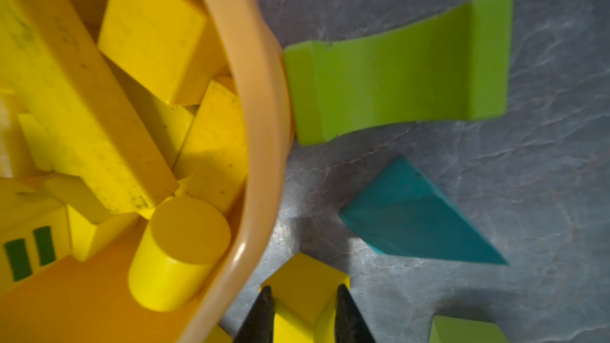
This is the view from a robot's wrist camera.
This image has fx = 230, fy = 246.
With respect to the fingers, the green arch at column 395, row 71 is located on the right.
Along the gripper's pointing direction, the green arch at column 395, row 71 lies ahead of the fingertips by 0.8 inches.
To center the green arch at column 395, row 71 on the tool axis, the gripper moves 1.2 inches to the right and 3.2 inches up.
